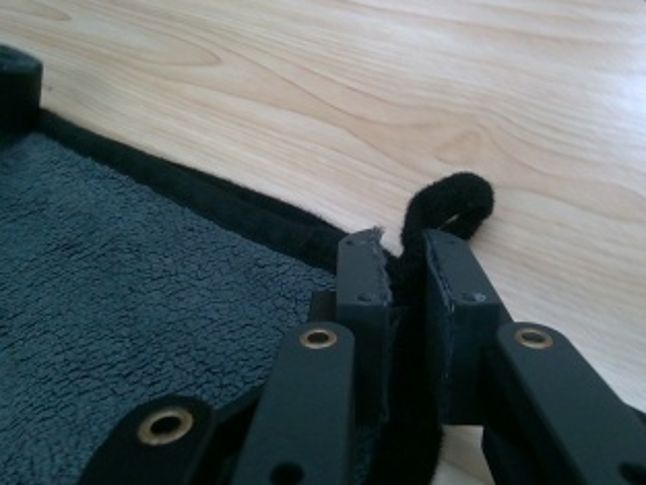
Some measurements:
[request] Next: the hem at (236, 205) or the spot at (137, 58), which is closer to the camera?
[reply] The closer one is the hem at (236, 205).
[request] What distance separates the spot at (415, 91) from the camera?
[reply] 5.9 inches or so.
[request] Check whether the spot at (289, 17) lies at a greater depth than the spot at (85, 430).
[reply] yep
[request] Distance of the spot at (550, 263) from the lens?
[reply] Depth: 4.4 inches.
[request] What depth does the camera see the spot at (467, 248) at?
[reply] The spot at (467, 248) sits about 3.4 inches away.
